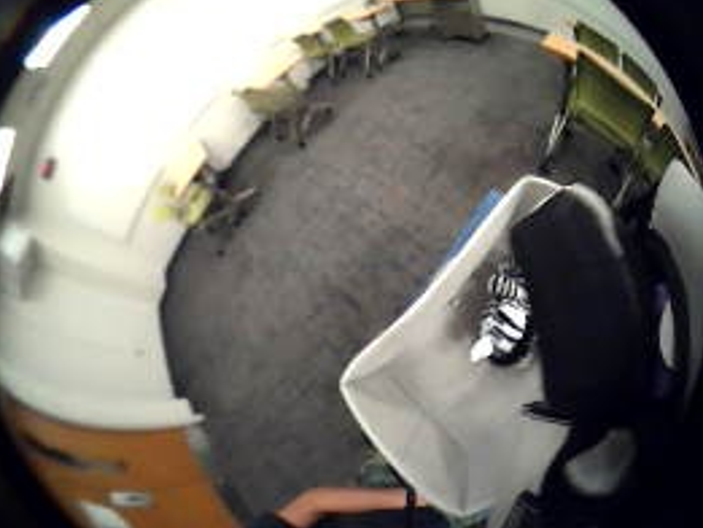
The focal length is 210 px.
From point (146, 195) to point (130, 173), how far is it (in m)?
0.338

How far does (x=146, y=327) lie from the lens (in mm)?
1847

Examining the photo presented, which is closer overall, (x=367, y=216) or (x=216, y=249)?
(x=367, y=216)

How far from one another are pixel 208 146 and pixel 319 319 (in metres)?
2.325

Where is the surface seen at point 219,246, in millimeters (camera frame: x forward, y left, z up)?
(1914, 1378, 159)

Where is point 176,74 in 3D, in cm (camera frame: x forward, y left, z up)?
(106.6, 171.8, 193.6)

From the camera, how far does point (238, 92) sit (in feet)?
5.248

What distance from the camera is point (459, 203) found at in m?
1.109

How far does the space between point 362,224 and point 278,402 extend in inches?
52.47

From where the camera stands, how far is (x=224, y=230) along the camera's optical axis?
1.948 meters

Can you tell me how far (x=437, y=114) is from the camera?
50.48 inches

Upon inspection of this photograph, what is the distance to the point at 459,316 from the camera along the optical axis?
0.313 meters

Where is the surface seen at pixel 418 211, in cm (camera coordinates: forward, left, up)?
(119.9, -40.3, 30.0)

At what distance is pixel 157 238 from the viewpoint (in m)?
1.996

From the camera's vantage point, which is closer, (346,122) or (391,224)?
(391,224)

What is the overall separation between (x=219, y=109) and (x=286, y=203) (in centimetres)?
153.5

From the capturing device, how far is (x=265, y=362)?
1.356 m

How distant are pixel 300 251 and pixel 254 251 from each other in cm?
50.9

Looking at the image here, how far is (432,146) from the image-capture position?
125.1 centimetres

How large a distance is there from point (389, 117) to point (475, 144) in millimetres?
728

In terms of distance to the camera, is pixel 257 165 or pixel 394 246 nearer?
pixel 394 246
